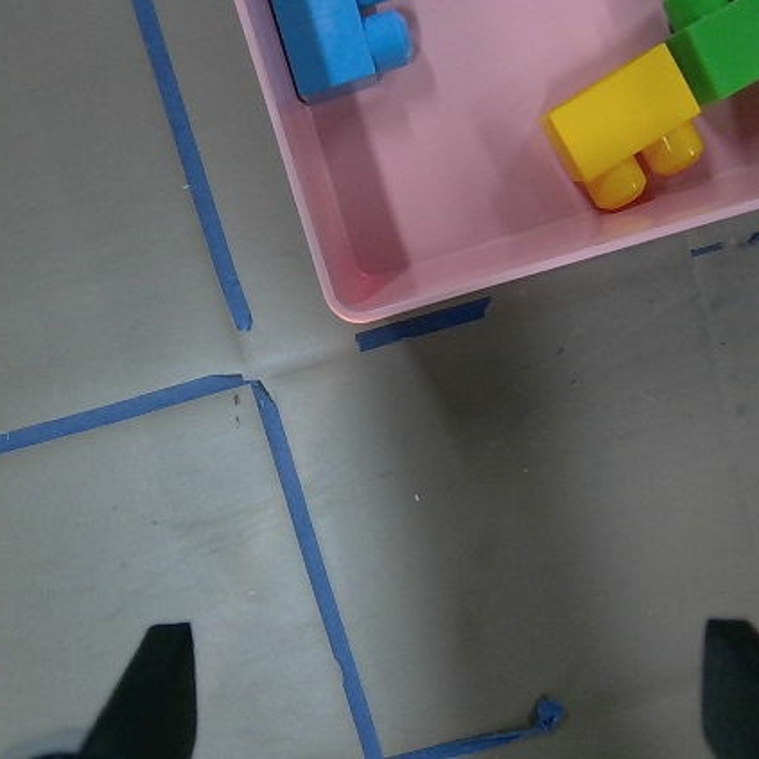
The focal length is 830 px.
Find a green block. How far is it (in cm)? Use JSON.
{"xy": [736, 33], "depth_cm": 39.0}
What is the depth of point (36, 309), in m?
0.44
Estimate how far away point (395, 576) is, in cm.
46.1
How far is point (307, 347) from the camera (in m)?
0.44
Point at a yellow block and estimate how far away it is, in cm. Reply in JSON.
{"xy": [641, 103], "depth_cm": 39.4}
